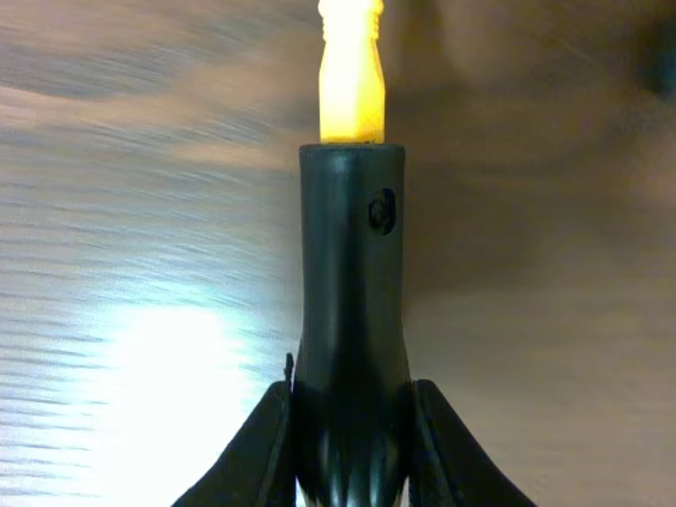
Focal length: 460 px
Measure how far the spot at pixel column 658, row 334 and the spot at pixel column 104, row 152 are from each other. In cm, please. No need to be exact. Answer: 15 centimeters.
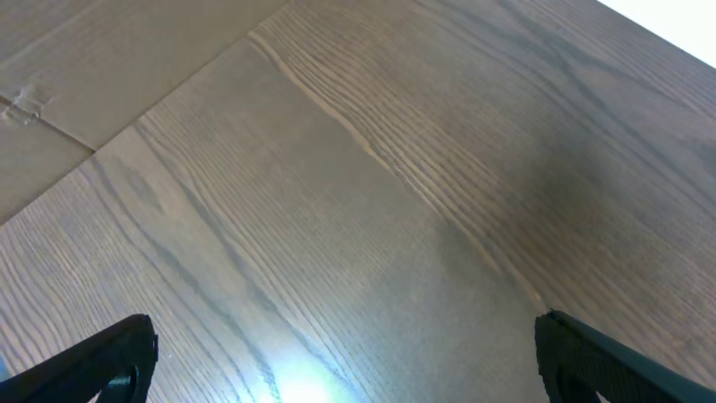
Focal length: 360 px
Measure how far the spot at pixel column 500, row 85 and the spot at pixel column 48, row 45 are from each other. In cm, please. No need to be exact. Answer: 49 centimeters.
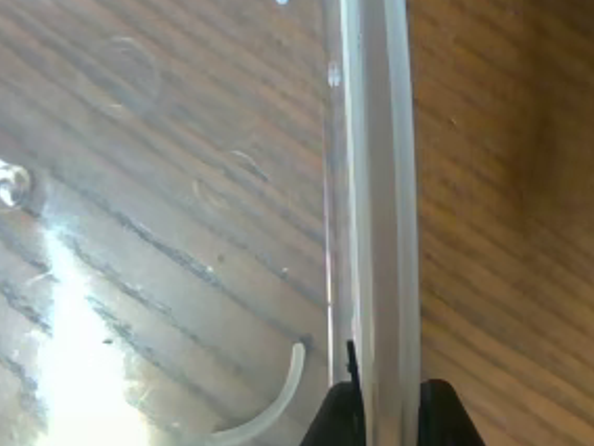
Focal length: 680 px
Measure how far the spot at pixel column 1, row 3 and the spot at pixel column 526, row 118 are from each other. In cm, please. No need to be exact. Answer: 14 centimeters.
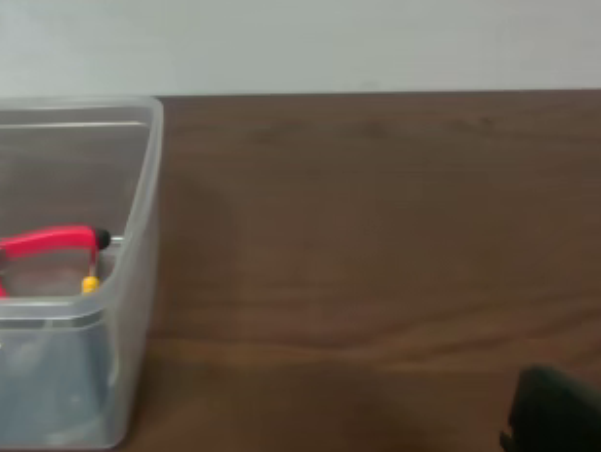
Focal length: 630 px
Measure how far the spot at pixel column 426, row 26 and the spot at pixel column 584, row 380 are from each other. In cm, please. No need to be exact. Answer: 36 centimeters.
